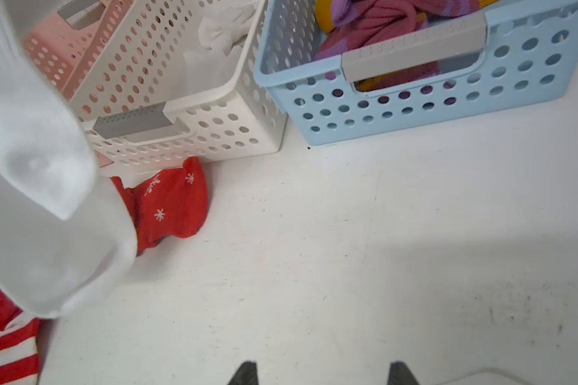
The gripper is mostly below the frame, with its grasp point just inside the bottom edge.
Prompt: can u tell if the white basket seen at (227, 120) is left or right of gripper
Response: left

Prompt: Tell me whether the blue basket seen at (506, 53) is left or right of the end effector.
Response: right

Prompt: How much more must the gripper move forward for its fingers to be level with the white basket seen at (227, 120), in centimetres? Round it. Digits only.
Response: 19

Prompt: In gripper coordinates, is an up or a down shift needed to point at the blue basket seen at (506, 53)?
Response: up

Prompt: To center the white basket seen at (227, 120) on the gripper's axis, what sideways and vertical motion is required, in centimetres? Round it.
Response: left 7; up 3

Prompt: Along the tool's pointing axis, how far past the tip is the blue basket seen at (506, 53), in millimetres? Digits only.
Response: 141

